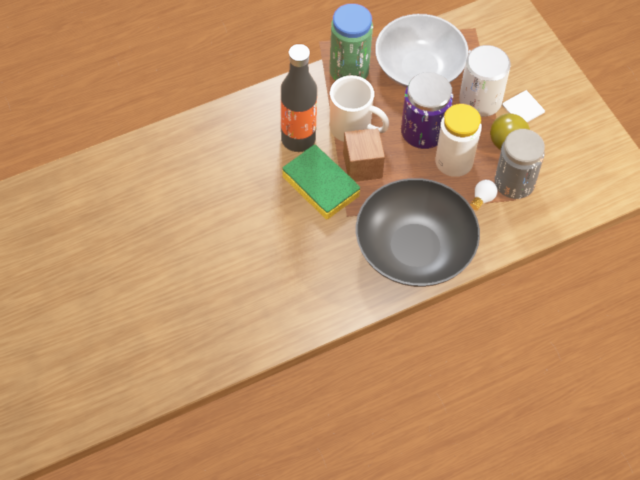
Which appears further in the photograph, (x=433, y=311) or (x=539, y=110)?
(x=433, y=311)

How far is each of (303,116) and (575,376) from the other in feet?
3.96

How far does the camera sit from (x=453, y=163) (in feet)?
7.09

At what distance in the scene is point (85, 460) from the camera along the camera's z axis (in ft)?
9.55

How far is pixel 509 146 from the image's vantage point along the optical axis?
209.6cm

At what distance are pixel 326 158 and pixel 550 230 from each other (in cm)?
38.7

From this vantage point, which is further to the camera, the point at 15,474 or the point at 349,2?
the point at 349,2

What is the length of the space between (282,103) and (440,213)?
1.029 ft

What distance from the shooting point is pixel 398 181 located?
84.05 inches

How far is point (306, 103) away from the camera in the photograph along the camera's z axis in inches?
82.93

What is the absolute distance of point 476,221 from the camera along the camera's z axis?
6.888 ft

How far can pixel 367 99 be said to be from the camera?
2215 millimetres

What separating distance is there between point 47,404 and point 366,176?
2.085ft

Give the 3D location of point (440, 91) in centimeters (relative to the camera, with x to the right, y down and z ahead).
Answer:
(19.6, -24.2, 213.9)

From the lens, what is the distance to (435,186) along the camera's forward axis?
2.14 m

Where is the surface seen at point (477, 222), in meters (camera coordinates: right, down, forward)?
(0.251, -0.028, 2.099)

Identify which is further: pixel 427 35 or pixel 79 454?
pixel 427 35
